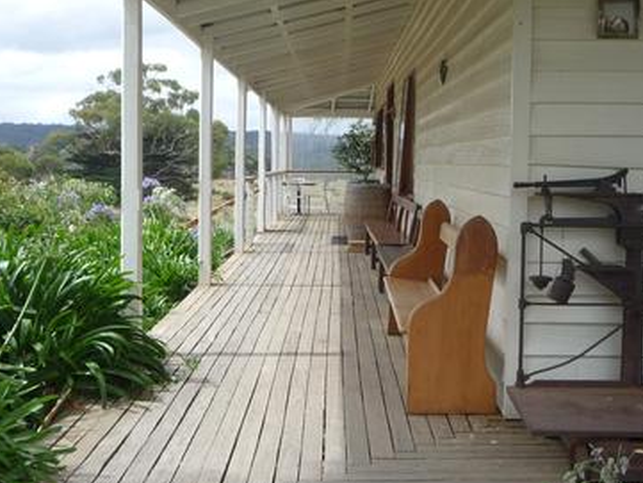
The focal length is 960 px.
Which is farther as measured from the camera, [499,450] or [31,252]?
[31,252]

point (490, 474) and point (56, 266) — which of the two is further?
point (56, 266)

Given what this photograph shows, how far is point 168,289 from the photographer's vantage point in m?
8.81

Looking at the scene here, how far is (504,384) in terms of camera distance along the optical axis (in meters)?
4.32

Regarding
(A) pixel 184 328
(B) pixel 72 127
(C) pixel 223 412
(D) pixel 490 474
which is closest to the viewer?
(D) pixel 490 474

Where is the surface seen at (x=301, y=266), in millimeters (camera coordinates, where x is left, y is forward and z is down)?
(217, 10836, 277)

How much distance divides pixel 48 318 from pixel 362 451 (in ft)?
6.04

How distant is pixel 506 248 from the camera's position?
14.1ft

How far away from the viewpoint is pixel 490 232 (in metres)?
4.32

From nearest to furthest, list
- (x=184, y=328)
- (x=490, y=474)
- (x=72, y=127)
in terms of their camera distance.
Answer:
(x=490, y=474), (x=184, y=328), (x=72, y=127)

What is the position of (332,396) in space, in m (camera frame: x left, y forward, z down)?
(-0.06, 4.88, 0.78)

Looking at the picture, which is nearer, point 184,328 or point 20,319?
point 20,319

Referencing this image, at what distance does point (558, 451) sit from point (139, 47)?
3195 mm

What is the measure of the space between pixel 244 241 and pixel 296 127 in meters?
21.1

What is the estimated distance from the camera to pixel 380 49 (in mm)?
12322

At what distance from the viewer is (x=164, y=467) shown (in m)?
3.81

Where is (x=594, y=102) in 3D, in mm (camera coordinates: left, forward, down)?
(-1192, 4147, -608)

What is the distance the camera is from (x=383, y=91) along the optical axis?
50.1ft

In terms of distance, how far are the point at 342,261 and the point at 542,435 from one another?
7.61 metres

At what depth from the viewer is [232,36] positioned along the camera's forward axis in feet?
29.1

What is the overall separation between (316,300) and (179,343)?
215 centimetres

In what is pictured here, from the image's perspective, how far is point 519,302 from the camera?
420 cm

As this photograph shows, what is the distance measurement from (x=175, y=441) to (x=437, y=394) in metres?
1.21
